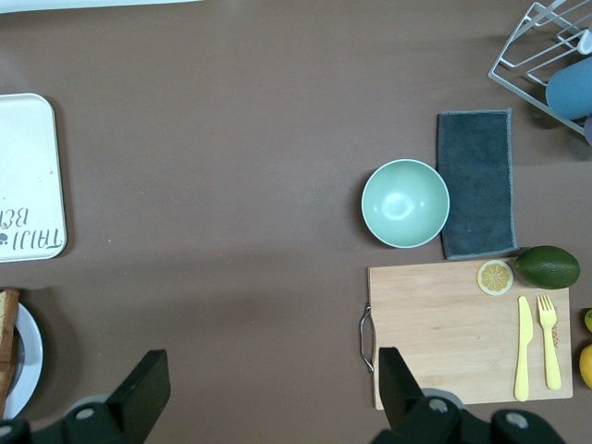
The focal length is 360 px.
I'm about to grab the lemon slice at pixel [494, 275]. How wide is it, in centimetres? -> That'd be about 5.7 cm.
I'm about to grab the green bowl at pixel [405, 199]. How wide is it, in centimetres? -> That'd be about 13.0 cm.
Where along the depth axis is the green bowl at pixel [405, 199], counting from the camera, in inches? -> Estimated at 22.6 in.
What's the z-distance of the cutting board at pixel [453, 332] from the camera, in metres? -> Roughly 0.581 m.
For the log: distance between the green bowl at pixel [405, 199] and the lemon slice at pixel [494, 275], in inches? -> Roughly 7.5 in in a straight line.
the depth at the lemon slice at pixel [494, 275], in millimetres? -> Somewhere near 576 mm.
